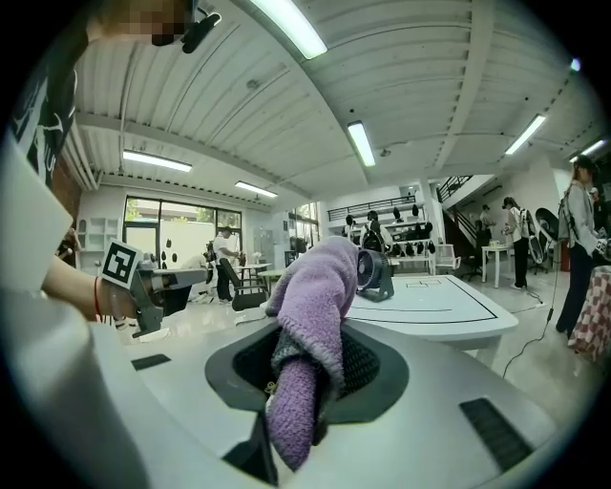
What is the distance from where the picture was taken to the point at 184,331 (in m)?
1.585

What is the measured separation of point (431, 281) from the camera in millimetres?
603

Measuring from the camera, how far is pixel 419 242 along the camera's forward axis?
108.65 inches

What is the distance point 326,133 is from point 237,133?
148.1cm

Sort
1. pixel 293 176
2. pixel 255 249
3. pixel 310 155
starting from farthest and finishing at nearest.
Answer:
pixel 255 249 > pixel 293 176 > pixel 310 155

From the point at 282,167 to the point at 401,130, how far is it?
257.4cm

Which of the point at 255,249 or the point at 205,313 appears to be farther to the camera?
the point at 255,249

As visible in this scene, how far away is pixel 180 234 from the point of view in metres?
3.317

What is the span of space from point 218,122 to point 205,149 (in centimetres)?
63.6

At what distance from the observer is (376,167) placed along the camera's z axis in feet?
10.478

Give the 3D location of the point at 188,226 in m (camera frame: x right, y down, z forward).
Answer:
(-3.513, -0.562, 3.509)

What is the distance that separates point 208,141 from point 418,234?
4596 millimetres

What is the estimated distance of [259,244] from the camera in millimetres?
4814

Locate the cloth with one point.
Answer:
(310,326)

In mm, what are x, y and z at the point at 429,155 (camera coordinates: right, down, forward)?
(2796, -2096, 2400)

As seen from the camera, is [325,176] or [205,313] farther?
[325,176]

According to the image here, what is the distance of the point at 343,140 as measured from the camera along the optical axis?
2074 mm

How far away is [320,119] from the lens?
178.2 centimetres
